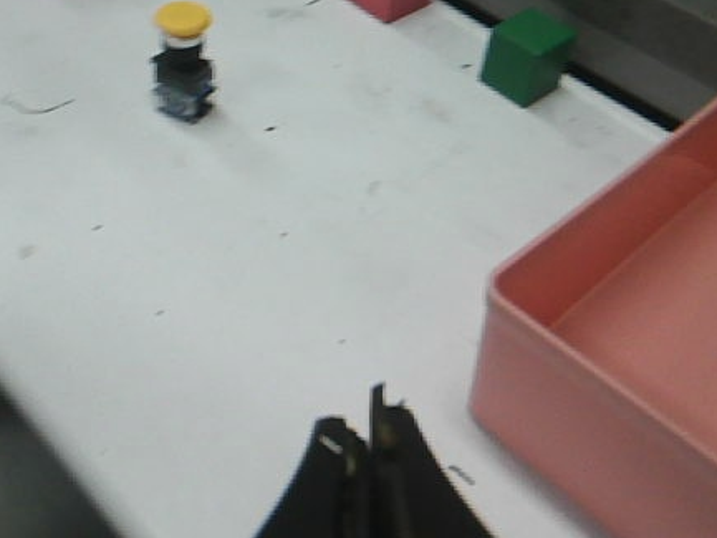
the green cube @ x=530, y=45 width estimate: 0.06 meters
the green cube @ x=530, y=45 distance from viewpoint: 0.61 meters
